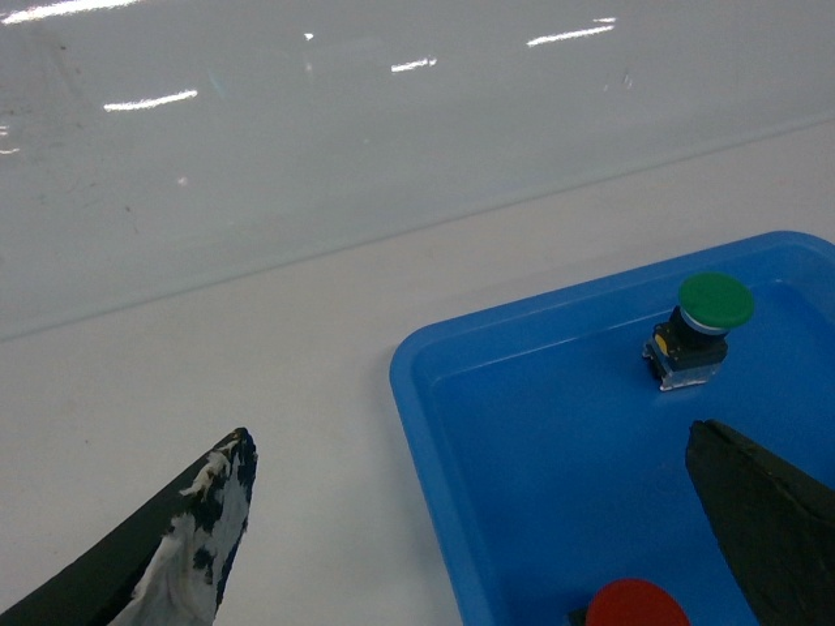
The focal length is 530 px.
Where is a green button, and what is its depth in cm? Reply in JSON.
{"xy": [714, 299], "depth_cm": 28.9}
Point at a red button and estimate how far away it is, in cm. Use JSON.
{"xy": [630, 600], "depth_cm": 20.4}
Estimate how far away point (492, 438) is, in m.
0.328
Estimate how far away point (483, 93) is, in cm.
43.5
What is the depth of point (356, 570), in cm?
28.8
